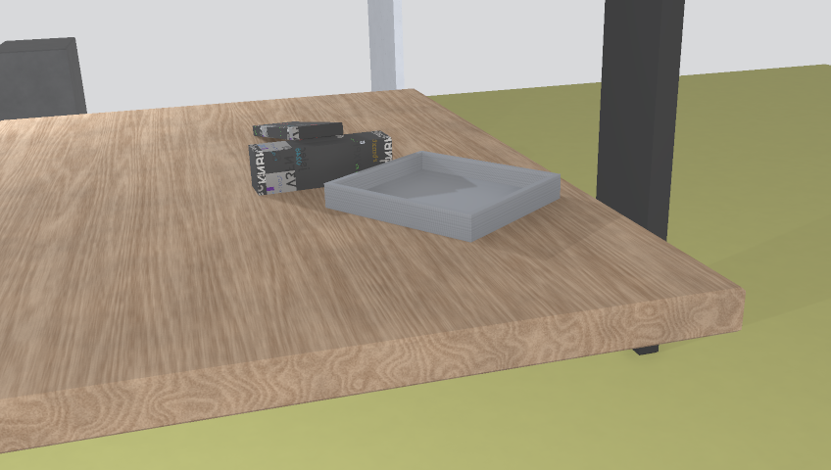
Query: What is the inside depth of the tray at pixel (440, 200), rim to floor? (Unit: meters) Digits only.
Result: 0.016
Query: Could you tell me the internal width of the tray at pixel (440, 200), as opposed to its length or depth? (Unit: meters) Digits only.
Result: 0.116
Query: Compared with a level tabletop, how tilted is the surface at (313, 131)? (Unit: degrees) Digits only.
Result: 78
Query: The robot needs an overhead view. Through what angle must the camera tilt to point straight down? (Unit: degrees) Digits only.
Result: 70
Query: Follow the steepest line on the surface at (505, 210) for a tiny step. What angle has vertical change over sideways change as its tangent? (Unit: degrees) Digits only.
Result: 90
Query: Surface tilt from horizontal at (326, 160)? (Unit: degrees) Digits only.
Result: 90
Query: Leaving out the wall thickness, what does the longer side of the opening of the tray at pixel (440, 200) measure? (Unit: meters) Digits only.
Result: 0.134
